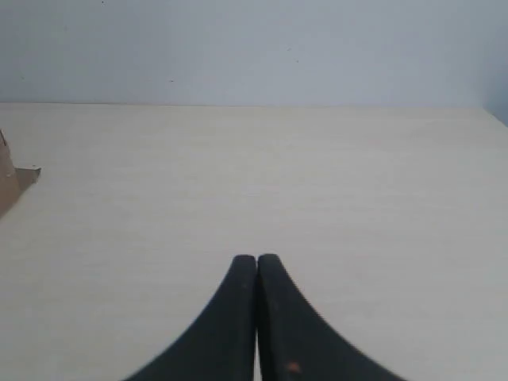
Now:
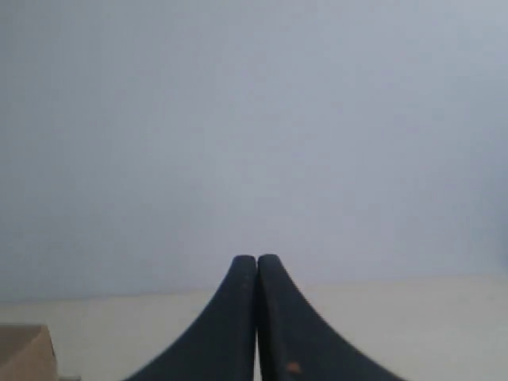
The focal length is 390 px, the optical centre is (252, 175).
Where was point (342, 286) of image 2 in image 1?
[314, 109]
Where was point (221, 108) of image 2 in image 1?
out of view
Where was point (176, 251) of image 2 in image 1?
[139, 55]
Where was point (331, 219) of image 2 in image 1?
[315, 33]
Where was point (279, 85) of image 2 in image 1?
out of view
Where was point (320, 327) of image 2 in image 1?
on the gripper
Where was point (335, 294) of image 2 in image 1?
[306, 115]
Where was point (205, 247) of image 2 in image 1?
[173, 54]
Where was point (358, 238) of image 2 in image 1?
[340, 58]
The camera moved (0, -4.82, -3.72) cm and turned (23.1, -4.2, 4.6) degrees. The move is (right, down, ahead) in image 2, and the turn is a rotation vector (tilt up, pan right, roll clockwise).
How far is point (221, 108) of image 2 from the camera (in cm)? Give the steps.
Match in image 1: out of view, so can't triangulate
Depth ≈ 61.0 cm
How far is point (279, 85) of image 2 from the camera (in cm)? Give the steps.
Match in image 1: out of view, so can't triangulate
Depth ≈ 60.0 cm
